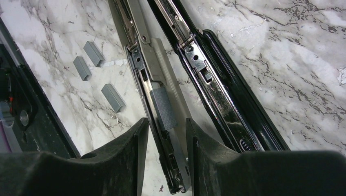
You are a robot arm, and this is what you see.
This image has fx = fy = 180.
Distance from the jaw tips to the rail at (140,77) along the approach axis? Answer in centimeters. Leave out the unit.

3.9

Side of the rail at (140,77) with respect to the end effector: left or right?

left

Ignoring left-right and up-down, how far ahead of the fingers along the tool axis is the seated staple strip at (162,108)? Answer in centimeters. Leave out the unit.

0.6

